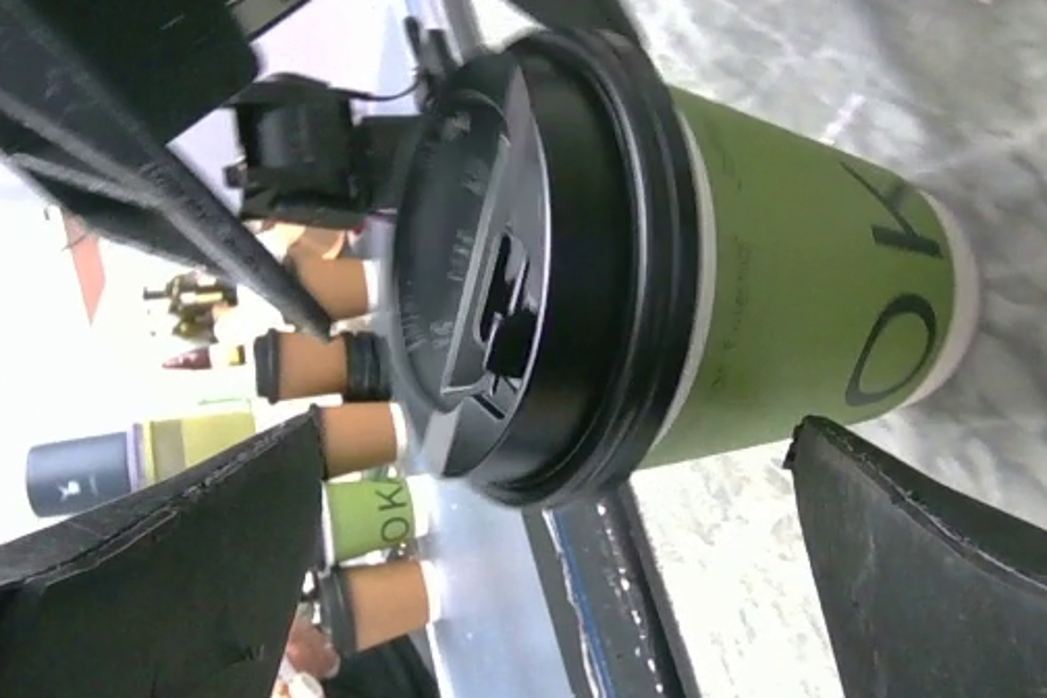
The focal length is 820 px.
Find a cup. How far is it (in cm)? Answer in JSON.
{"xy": [642, 275], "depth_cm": 12.2}
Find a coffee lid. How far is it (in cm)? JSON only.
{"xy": [537, 347], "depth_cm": 12.0}
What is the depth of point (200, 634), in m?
0.102
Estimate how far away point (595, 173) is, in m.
0.122
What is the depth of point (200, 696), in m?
0.102
